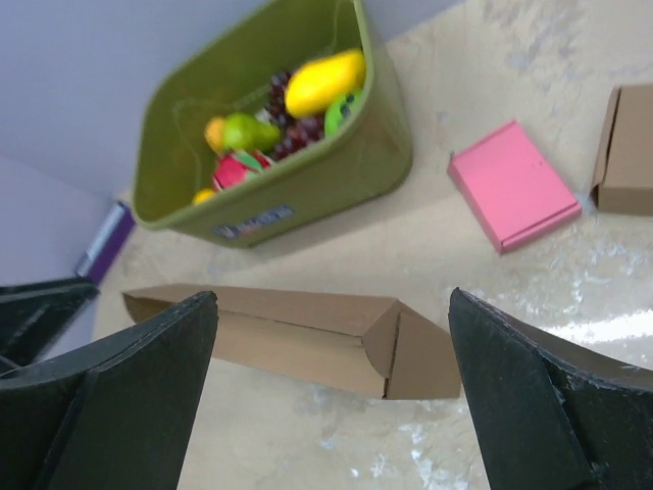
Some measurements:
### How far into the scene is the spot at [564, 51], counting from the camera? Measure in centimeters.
approximately 46.5 centimeters

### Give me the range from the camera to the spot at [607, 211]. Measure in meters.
approximately 0.385 meters

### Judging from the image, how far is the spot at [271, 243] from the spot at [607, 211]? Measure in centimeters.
approximately 43.1 centimeters

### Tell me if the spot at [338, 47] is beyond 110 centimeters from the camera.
no

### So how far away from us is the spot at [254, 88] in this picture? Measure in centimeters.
approximately 65.4 centimeters

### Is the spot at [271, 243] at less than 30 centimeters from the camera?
no

